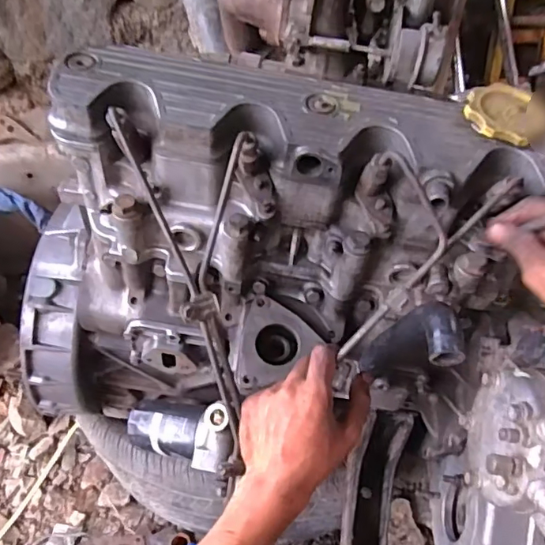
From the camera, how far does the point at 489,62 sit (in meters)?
1.138

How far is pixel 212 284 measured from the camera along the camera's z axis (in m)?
0.569

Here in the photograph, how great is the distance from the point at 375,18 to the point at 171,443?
0.543 m

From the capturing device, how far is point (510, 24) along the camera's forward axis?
3.580ft

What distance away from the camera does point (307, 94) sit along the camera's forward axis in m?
0.491

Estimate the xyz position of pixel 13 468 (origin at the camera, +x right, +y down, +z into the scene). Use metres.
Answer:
(-0.476, 0.362, 0.927)

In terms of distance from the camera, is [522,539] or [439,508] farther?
[439,508]

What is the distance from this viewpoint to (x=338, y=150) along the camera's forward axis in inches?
18.16

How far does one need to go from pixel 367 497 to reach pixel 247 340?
345 mm

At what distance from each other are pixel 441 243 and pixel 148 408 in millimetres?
448

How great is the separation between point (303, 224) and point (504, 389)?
23.4 centimetres

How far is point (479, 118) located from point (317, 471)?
331 mm

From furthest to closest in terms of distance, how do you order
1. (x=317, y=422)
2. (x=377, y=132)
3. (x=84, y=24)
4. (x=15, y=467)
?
(x=84, y=24) > (x=15, y=467) > (x=377, y=132) > (x=317, y=422)

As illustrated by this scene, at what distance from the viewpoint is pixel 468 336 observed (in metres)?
0.588

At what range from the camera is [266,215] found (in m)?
0.505

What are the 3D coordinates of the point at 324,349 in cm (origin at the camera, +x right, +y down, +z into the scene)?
(4.3, 6.6, 44.0)

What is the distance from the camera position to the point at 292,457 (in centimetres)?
41.3

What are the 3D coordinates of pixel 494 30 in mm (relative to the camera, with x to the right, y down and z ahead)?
(441, -476, 1111)

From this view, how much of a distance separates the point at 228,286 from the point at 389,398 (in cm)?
21.3

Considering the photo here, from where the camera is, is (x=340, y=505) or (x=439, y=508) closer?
(x=439, y=508)

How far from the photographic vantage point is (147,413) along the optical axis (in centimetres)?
68.0

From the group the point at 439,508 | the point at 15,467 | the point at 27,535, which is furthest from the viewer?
the point at 15,467
